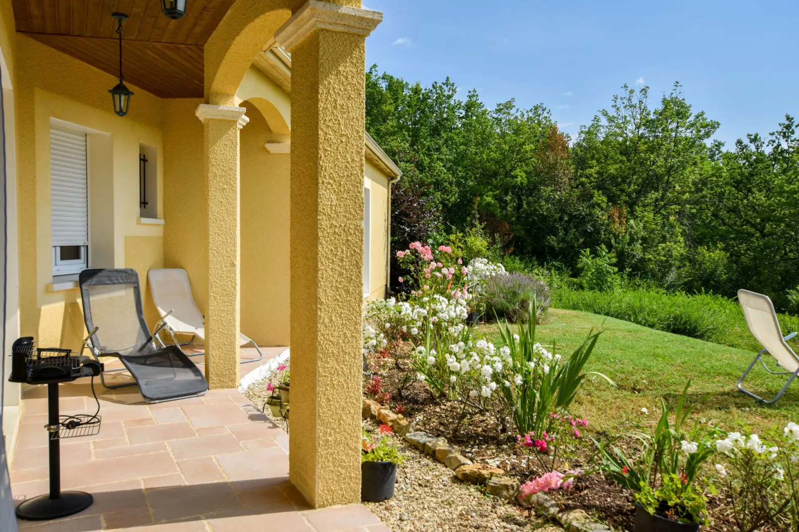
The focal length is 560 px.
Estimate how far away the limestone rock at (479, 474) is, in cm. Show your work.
Endpoints: (454, 473), (503, 473)
True span ≈ 30.4 cm
Span in pixels = 503 - 454 = 49 px
Depth = focal length * true span / span in pixels = 560 * 30.4 / 49 = 347.4 cm
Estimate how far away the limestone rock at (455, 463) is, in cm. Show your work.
Endpoints: (443, 461), (472, 462)
True span ≈ 18.7 cm
Span in pixels = sqrt((472 - 443)^2 + (462 - 461)^2) = 29 px
Depth = focal length * true span / span in pixels = 560 * 18.7 / 29 = 361.1 cm
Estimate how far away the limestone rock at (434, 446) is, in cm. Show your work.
Endpoints: (425, 452), (443, 438)
True span ≈ 16.3 cm
Span in pixels = sqrt((443 - 425)^2 + (452 - 438)^2) = 23 px
Depth = focal length * true span / span in pixels = 560 * 16.3 / 23 = 396.9 cm
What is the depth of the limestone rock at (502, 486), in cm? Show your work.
Endpoints: (486, 482), (518, 491)
True span ≈ 19.2 cm
Span in pixels = sqrt((518 - 486)^2 + (491 - 482)^2) = 33 px
Depth = focal length * true span / span in pixels = 560 * 19.2 / 33 = 325.8 cm
